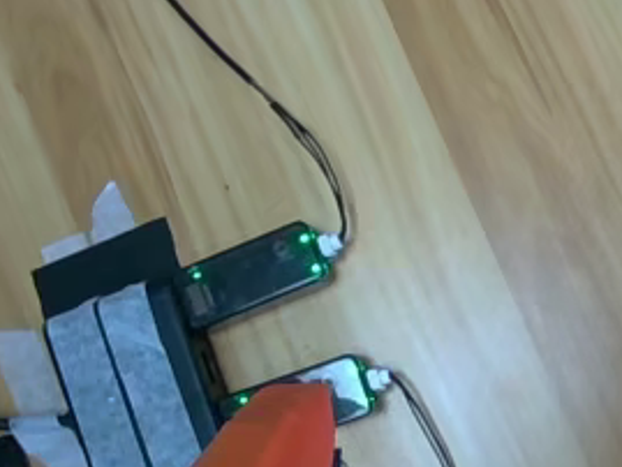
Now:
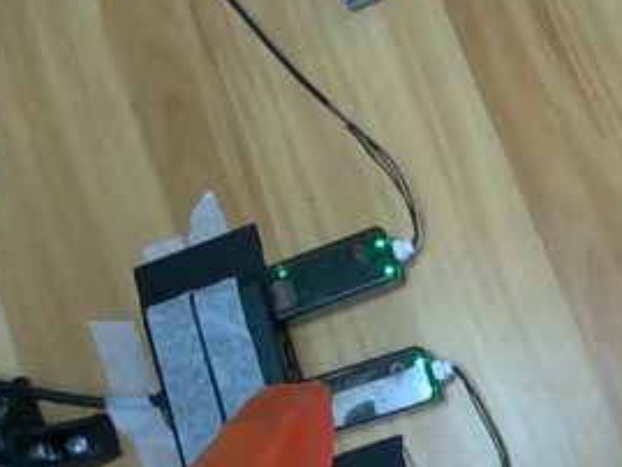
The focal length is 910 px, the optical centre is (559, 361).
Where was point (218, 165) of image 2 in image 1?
[119, 150]
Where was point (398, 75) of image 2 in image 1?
[317, 42]
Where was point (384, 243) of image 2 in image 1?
[309, 238]
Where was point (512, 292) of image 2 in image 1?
[453, 287]
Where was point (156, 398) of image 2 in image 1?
[65, 419]
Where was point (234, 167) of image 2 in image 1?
[137, 153]
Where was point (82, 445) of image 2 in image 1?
out of view
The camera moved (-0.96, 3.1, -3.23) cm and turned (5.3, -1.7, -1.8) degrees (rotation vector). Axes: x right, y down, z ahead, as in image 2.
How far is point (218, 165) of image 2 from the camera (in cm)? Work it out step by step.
Match in image 1: (119, 150)
Lens distortion: small
Corrected for the turn = (119, 150) rotated by (-5.3, 1.7, 1.8) degrees = (164, 227)
Disparity in y = 227 − 165 = 62 px
Pixels from centre = 227 − 361 = -134 px
Depth = (focal length × move down − pixels from centre × move ahead) ÷ disparity = (910 × 3.1 − (-134) × (-3.23)) ÷ 62 = (2821 − 432.82) ÷ 62 = 2388.18 ÷ 62 = 38.5 cm
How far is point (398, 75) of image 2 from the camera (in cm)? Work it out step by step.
Match in image 1: (317, 42)
Lens distortion: small
Corrected for the turn = (317, 42) rotated by (-5.3, 1.7, 1.8) degrees = (360, 129)
Disparity in y = 129 − 75 = 54 px
Pixels from centre = 129 − 361 = -232 px
Depth = (focal length × move down − pixels from centre × move ahead) ÷ disparity = (910 × 3.1 − (-232) × (-3.23)) ÷ 54 = (2821 − 749.36) ÷ 54 = 2071.64 ÷ 54 = 38.4 cm
